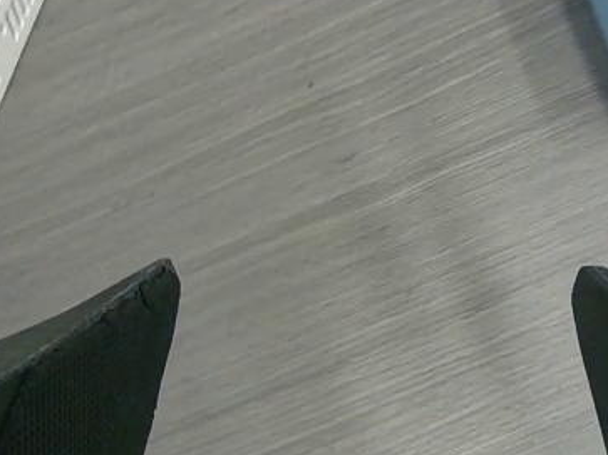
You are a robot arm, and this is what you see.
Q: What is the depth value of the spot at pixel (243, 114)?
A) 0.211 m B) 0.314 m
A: B
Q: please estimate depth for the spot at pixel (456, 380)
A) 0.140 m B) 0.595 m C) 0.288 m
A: C
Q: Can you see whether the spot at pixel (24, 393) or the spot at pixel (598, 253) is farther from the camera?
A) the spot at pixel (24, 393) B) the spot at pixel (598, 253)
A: B
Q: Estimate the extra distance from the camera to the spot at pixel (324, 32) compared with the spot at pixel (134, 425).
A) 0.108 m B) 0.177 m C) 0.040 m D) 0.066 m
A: B
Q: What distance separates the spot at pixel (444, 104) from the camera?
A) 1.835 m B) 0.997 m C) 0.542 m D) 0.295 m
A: D
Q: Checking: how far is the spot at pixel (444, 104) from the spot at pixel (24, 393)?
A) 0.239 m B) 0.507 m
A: A
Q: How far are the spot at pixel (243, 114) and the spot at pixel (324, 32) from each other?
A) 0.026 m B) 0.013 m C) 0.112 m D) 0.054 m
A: D
